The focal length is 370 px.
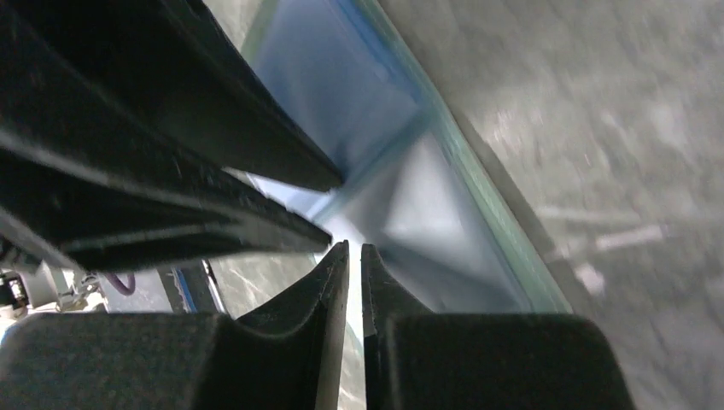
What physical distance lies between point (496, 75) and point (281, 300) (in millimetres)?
84

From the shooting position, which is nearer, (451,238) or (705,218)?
(705,218)

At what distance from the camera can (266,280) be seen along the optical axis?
228 mm

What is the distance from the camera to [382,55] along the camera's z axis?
127 millimetres

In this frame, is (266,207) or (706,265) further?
(266,207)

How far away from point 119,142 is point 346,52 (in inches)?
3.32

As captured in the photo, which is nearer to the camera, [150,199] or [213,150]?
[150,199]

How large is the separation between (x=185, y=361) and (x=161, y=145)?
0.248 feet

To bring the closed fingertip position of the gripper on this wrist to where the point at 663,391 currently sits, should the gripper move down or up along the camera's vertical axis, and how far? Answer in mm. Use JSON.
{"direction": "down", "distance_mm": 30}

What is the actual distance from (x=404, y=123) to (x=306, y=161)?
4.0cm

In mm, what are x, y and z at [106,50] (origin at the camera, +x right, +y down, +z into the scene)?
(-78, -45, 109)

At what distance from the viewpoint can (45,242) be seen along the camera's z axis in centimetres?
9.7

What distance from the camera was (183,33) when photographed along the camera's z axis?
0.336 feet

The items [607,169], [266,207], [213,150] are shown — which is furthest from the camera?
[213,150]

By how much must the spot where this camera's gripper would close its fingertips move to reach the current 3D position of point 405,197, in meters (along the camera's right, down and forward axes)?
(0.019, -0.021, -0.014)

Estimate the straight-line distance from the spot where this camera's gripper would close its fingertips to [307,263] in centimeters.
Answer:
5.3

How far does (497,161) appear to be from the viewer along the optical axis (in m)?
0.112

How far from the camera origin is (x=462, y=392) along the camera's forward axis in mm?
29

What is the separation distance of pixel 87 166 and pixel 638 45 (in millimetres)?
122

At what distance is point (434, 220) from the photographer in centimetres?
12.8

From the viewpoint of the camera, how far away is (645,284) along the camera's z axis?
0.304 feet

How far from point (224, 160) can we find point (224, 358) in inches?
4.92

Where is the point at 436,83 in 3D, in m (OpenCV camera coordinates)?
(0.022, -0.039, 0.119)

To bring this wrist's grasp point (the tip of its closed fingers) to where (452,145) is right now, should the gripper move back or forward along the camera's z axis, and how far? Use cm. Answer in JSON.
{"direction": "back", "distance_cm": 3.1}

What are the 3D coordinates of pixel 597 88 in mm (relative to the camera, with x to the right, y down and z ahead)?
(56, -28, 90)

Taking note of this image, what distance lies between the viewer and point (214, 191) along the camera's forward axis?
3.93 inches

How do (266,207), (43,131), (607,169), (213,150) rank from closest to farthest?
1. (43,131)
2. (607,169)
3. (266,207)
4. (213,150)
